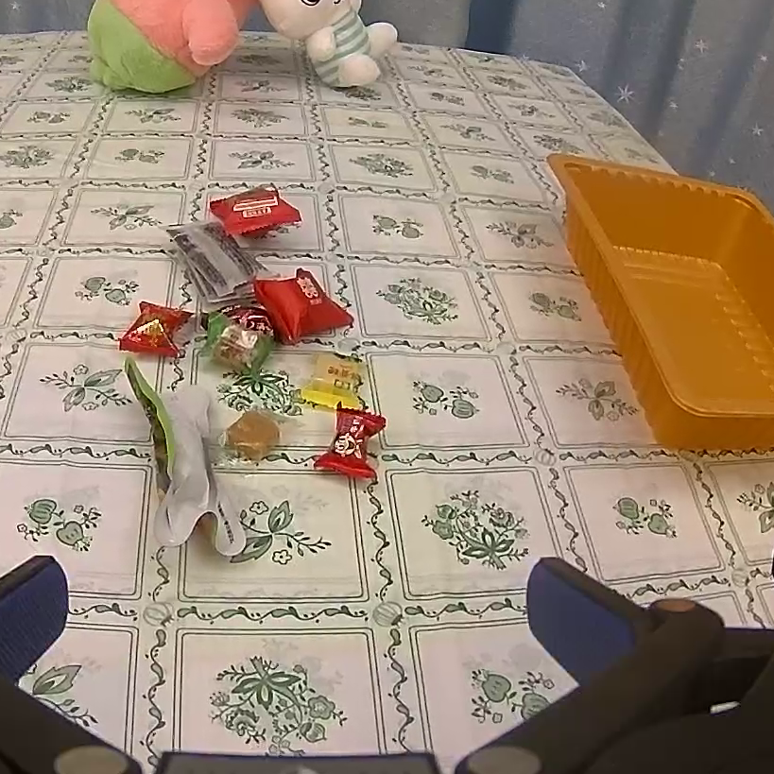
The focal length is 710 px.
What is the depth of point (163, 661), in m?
0.280
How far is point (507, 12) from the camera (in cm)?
88.2
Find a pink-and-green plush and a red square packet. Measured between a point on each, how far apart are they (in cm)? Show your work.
Pink-and-green plush: at (167, 17), depth ≈ 57.9 cm
Red square packet: at (247, 214), depth ≈ 46.5 cm
Gap across the image ≈ 24.1 cm
Depth gap = 57.9 − 46.5 = 11.4 cm
Distance = √(gap across the image² + depth gap²) = √(24.1² + 11.4²) = 26.7 cm
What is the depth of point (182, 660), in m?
0.282
